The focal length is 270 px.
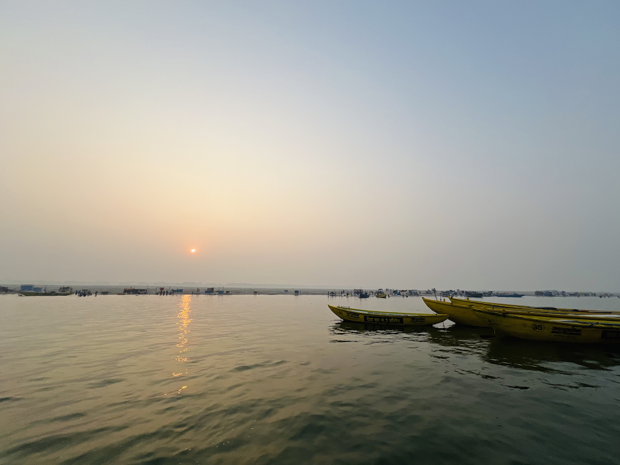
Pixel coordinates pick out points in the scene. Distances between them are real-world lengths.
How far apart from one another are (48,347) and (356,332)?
22.7 m

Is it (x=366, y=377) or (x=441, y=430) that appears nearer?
(x=441, y=430)

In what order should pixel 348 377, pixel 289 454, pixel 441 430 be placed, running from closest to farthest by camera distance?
pixel 289 454 < pixel 441 430 < pixel 348 377

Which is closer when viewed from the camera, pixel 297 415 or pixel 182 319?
pixel 297 415

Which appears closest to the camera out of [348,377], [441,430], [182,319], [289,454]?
[289,454]

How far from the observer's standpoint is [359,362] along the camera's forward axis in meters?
14.8

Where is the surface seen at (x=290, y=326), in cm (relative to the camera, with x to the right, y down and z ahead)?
(-208, 995, 2825)

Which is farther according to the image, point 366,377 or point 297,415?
point 366,377

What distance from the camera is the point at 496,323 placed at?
20641 mm

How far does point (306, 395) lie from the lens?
1001 centimetres

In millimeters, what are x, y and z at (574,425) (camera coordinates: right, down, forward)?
(8089, 5921, 8180)

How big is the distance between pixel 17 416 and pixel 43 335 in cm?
1753

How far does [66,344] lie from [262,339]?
42.0 feet

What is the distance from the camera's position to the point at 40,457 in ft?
20.1

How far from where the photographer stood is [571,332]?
1888 centimetres

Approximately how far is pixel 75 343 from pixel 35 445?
14.7 meters

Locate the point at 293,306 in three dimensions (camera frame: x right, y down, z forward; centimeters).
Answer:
(-362, 1658, 6022)

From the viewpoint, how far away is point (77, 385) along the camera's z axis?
35.2 ft

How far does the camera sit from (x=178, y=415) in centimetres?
828

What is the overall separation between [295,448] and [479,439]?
4979mm

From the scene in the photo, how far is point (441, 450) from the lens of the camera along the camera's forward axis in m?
6.68

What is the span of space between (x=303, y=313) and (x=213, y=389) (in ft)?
112

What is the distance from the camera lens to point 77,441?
682 centimetres
